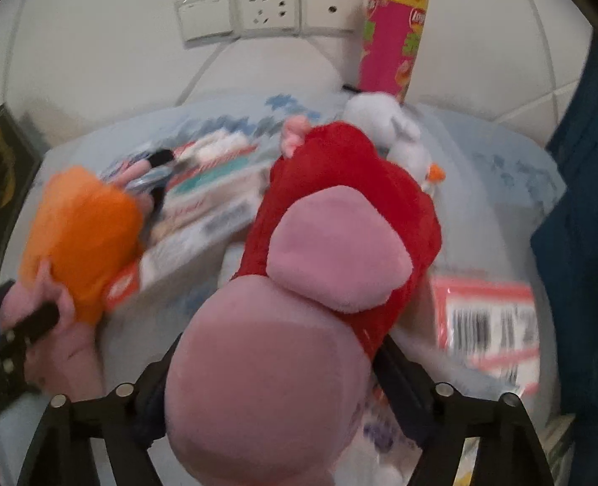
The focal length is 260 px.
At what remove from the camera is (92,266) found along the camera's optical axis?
0.441ft

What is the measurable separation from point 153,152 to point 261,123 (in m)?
0.134

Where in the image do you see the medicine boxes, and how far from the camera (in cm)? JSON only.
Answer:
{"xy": [206, 206], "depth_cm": 18.1}

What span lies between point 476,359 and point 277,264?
116mm

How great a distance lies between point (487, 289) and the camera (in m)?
0.125

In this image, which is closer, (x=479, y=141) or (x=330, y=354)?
(x=330, y=354)

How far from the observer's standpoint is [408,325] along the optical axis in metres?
0.138

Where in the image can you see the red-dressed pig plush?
(345, 214)

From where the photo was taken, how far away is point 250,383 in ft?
0.201

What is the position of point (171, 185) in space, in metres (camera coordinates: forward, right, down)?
(0.204, -0.110, -0.052)

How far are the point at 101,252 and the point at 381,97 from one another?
28.3 cm

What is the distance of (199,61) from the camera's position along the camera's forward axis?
0.299 m

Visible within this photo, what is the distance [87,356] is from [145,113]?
1.308ft

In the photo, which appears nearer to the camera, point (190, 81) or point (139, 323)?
point (139, 323)

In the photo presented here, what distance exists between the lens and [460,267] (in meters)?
0.197

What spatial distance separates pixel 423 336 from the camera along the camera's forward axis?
122mm

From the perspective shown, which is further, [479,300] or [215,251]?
[215,251]

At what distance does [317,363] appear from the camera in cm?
6.7

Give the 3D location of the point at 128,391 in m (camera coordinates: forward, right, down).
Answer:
(0.060, -0.055, 0.047)
